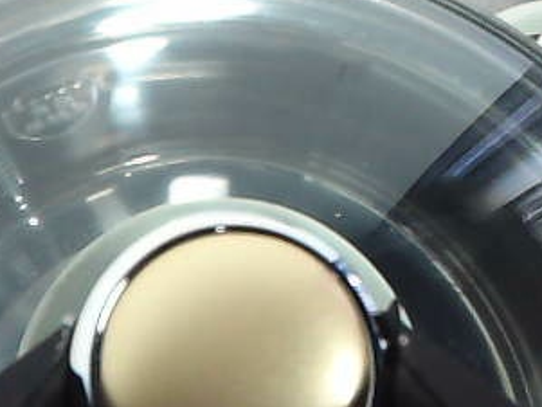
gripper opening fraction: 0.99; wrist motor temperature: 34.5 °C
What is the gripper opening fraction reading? It is 0.99
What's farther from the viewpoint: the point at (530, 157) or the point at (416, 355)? the point at (530, 157)
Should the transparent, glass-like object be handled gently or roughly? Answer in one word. Gently
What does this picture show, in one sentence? It is a close-up of what looks like a clear glass lid with a round gold-coloured knob ringed in shiny silver, between two dark gripper fingers.
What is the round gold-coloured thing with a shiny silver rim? It looks like the knob of a glass lid.
